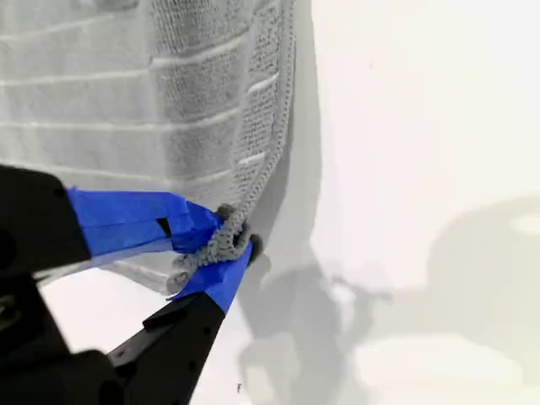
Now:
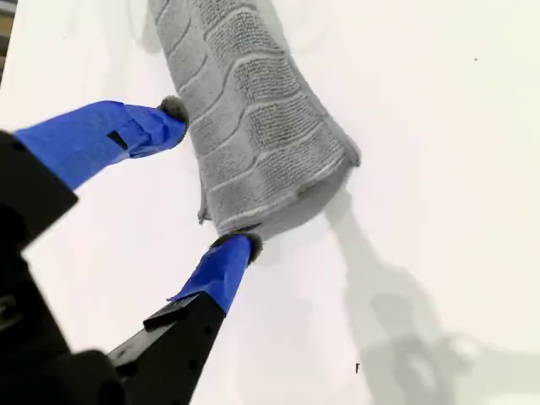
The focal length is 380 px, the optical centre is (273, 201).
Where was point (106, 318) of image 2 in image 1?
out of view
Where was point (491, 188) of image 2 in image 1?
[343, 185]
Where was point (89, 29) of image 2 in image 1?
out of view
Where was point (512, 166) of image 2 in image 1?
[363, 163]
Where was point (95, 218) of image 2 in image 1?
out of view
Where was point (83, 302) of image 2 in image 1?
out of view
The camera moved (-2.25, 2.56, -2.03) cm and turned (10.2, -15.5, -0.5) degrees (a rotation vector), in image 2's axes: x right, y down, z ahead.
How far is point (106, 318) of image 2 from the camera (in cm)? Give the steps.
Same point in image 1: out of view, so can't triangulate
Depth: about 29.9 cm
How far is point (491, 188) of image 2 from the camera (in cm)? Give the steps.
Same point in image 1: (343, 185)
Lens distortion: small
Corrected for the turn = (343, 185) rotated by (-10.2, 15.5, 0.5) degrees = (459, 256)
Parallax in y = 256 - 188 = 68 px
Pixels from centre = 256 - 201 = 55 px
Depth = (focal length * move down - pixels from centre * move ahead) / parallax = (380 * 2.56 - 55 * (-2.03)) / 68 = (972.8 - (-111.65)) / 68 = 1084.45 / 68 = 15.9 cm
